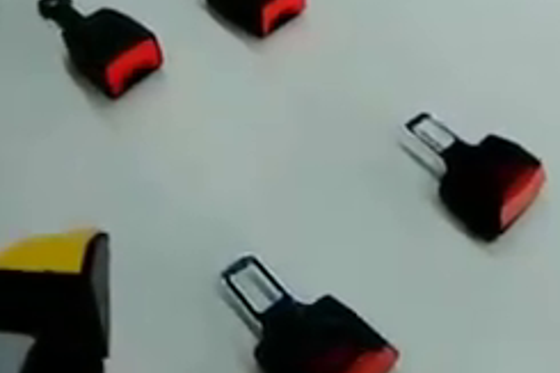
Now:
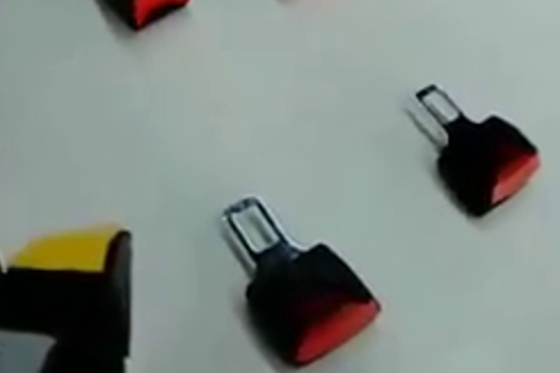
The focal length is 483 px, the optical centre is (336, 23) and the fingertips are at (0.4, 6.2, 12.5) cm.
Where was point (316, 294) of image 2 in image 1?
[328, 347]
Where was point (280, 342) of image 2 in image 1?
out of view
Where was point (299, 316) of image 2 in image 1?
[314, 372]
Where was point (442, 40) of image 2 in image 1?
[423, 63]
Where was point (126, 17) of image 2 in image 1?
[102, 86]
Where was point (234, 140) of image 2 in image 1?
[223, 199]
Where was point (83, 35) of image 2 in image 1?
[61, 109]
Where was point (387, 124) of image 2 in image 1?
[381, 159]
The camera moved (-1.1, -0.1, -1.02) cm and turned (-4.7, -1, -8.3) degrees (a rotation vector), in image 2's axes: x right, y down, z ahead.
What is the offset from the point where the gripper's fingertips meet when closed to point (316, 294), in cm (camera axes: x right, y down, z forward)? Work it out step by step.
Match in image 1: (328, 347)
Lens distortion: too large to triangulate
Depth by eye: about 18.7 cm
Right of the camera: about -0.9 cm
Down from the camera: about 11.8 cm
Offset = (right, down, depth) - fingertips = (-0.9, 11.8, 18.7) - (0.4, 6.2, 12.5) = (-1.3, 5.6, 6.2) cm
Between the fingers? no
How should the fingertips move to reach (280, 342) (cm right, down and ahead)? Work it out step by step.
Match in image 1: out of view, so can't triangulate
Depth by eye: about 17.9 cm
Right of the camera: about -2.5 cm
Down from the camera: about 14.1 cm
Offset = (right, down, depth) - fingertips = (-2.5, 14.1, 17.9) - (0.4, 6.2, 12.5) = (-2.9, 7.9, 5.4) cm
Between the fingers? no
